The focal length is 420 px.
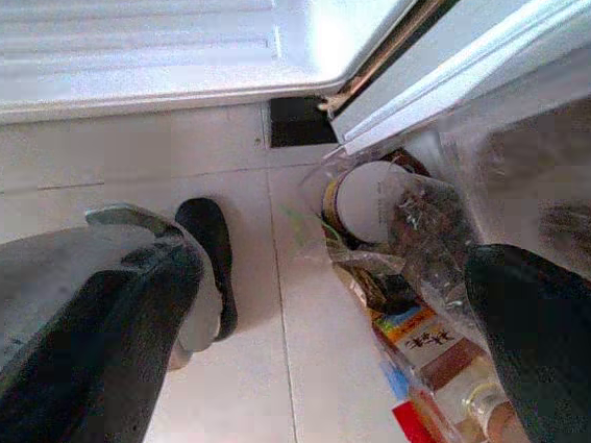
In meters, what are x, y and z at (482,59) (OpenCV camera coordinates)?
(0.102, -0.088, 0.225)

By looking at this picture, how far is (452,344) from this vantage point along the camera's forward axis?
1.174 ft

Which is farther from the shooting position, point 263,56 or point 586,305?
point 263,56

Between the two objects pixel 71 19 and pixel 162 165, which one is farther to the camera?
pixel 162 165

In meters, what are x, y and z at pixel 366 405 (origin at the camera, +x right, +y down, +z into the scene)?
(0.109, 0.283, 0.651)

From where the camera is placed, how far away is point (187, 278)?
100mm

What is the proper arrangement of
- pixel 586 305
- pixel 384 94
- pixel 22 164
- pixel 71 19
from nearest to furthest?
pixel 586 305 → pixel 384 94 → pixel 71 19 → pixel 22 164

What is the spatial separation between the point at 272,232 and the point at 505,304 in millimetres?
549

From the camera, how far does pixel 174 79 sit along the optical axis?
504mm

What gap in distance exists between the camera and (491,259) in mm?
92

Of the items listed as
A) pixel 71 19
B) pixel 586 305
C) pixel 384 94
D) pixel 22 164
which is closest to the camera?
pixel 586 305

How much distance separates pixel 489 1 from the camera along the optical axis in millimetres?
209

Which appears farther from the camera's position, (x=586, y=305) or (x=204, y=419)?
(x=204, y=419)

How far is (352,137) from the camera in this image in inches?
20.15

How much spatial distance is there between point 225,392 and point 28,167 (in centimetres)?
42.2

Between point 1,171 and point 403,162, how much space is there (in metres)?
0.533

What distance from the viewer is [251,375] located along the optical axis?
637mm

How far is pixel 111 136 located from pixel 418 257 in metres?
0.447

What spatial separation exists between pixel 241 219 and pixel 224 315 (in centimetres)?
13.9

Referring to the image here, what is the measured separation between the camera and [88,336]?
6.4cm

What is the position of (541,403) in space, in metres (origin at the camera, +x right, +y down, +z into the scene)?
(0.045, 0.034, 0.077)

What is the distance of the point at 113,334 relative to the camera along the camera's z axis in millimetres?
65

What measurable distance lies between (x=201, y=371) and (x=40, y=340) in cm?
61.2
